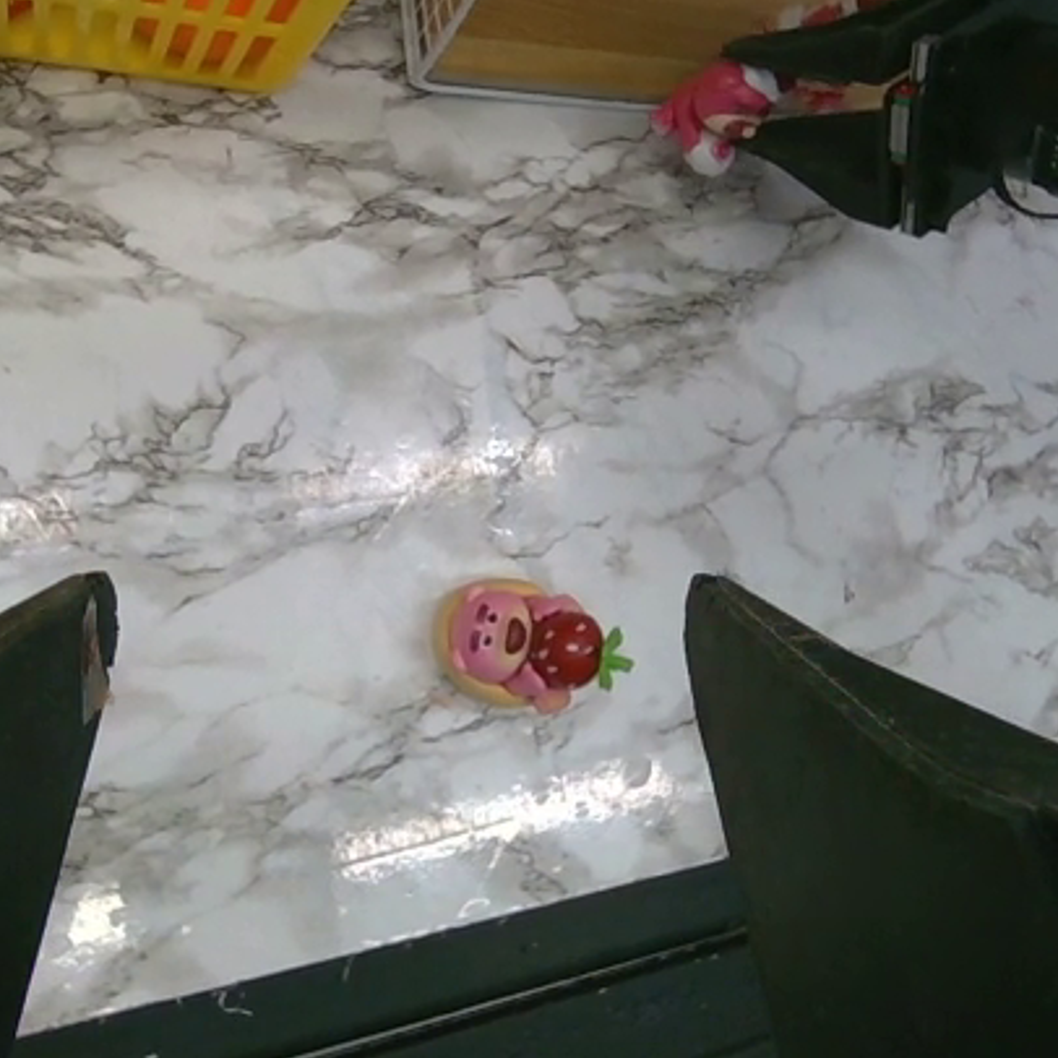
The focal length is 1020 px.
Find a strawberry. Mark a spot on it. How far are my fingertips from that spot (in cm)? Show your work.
Where the fingertips would meet: at (395, 600), depth: about 14.9 cm
Strawberry: at (569, 655), depth: about 39.6 cm
Ahead = object depth - fingertip depth = 39.6 - 14.9 = 24.7 cm
Right of the fingertips: about 5.7 cm
Down from the fingertips: about 5.3 cm
Total distance = sqrt(ahead^2 + right^2 + down^2) = sqrt(24.7^2 + 5.7^2 + 5.3^2) = 25.9 cm
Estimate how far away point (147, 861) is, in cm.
37.9
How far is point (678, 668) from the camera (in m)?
0.468
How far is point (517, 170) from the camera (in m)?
0.482
